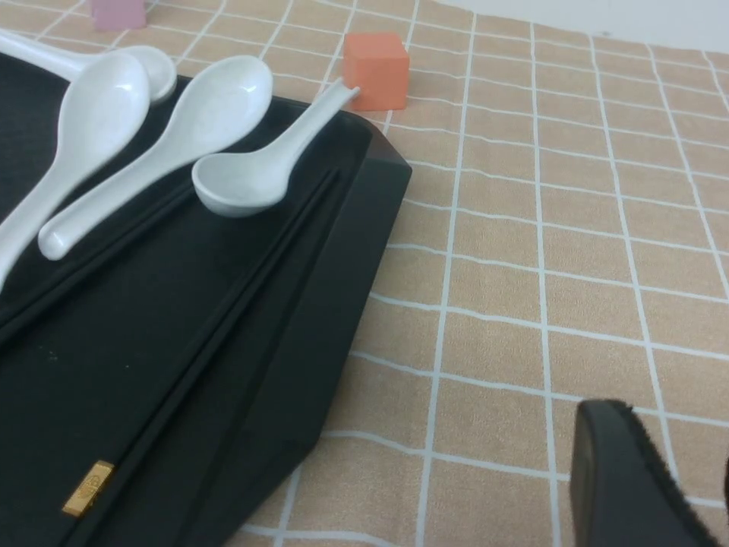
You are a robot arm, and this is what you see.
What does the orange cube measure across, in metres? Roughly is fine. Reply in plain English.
The real width of the orange cube is roughly 0.04 meters.
